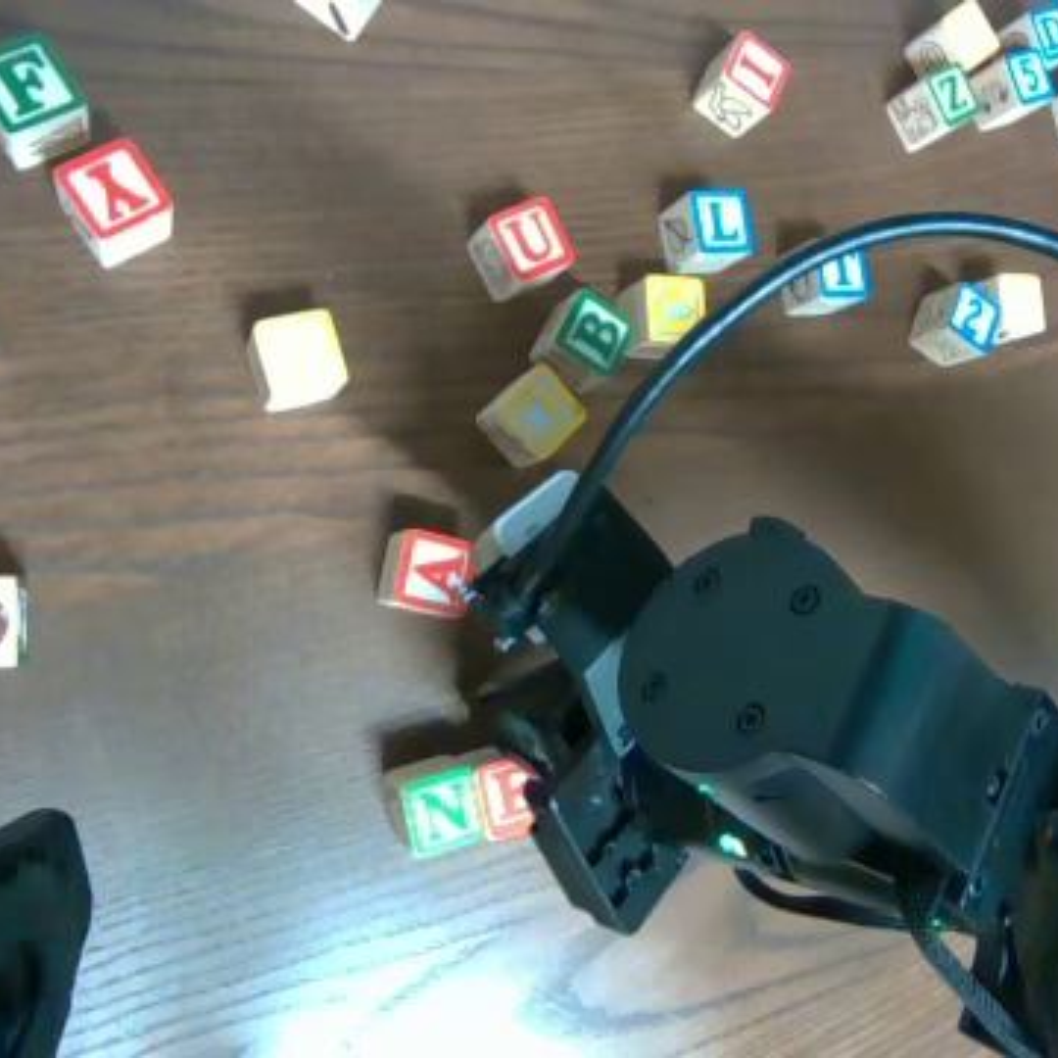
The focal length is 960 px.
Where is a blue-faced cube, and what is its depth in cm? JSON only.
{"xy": [706, 233], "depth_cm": 43.6}
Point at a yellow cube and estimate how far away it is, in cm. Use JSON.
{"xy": [530, 415], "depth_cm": 39.7}
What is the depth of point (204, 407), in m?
0.378
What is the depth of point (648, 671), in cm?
22.2
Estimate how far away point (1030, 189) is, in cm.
56.2
